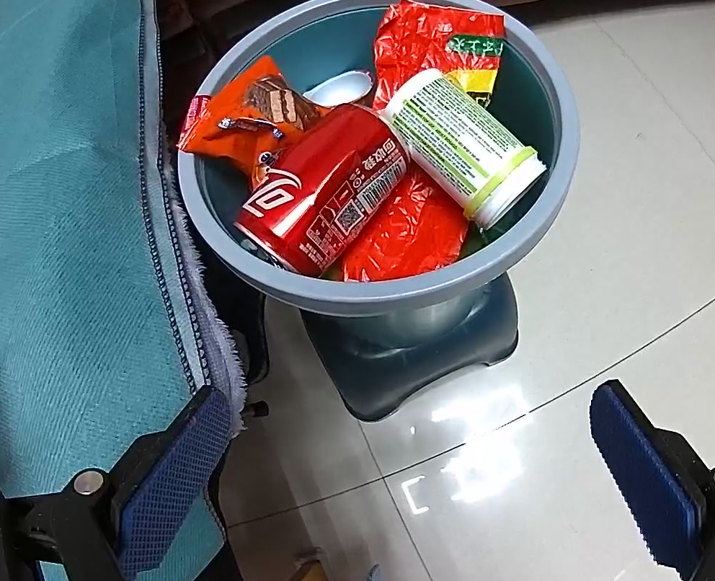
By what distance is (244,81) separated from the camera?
0.251 metres

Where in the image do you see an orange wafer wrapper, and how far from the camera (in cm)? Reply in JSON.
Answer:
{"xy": [263, 107], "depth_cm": 23.9}

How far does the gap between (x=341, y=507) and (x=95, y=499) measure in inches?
22.74

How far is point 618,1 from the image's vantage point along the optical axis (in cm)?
78.5

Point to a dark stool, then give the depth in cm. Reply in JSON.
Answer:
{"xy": [461, 349], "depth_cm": 49.4}

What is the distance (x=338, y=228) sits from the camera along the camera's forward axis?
0.767 ft

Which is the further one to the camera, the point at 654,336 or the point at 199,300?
the point at 654,336

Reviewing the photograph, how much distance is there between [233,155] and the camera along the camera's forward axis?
251mm

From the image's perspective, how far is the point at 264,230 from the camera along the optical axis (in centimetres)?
21.5

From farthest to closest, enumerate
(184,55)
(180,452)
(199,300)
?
(184,55)
(199,300)
(180,452)

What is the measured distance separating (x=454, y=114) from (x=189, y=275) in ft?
0.528

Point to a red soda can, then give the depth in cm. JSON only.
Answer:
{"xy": [321, 194], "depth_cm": 21.9}

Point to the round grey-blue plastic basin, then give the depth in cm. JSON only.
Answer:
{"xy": [551, 89], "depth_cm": 22.4}

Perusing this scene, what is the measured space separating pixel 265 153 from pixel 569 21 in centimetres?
90.5

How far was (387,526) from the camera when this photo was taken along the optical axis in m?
0.558

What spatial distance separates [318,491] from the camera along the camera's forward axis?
0.588 m

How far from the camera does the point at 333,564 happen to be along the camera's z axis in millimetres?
550

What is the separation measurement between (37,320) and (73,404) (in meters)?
0.040

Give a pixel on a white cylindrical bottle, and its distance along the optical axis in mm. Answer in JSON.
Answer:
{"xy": [465, 143], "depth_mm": 221}

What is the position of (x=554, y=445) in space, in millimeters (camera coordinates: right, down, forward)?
(270, 223, 553)

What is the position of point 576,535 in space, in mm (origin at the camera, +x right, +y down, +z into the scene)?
(298, 357, 505)

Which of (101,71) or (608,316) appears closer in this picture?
(101,71)
